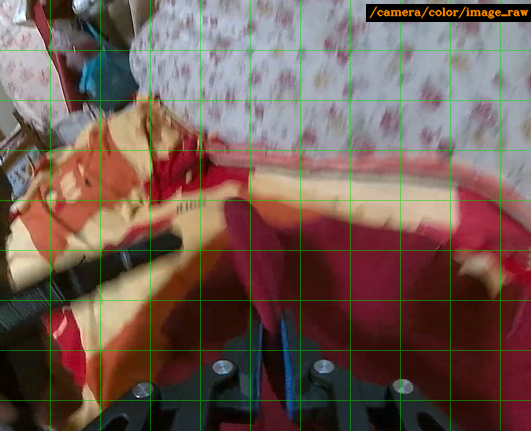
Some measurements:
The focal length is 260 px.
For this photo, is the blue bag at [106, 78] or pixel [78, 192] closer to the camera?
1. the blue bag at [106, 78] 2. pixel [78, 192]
2.
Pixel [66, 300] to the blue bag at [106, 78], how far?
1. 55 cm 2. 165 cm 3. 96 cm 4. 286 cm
3.
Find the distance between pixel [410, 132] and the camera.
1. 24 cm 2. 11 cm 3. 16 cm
1.
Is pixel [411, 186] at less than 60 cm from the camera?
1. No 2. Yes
2.
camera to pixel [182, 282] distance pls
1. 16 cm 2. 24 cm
2.
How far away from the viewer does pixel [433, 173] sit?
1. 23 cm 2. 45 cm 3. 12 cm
1.
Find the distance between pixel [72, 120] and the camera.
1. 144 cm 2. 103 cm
2.
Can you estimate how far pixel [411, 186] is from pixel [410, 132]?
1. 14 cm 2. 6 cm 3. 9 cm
2.
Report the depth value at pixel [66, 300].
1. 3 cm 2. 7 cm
2.
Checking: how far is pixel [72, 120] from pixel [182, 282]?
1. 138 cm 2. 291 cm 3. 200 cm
1.
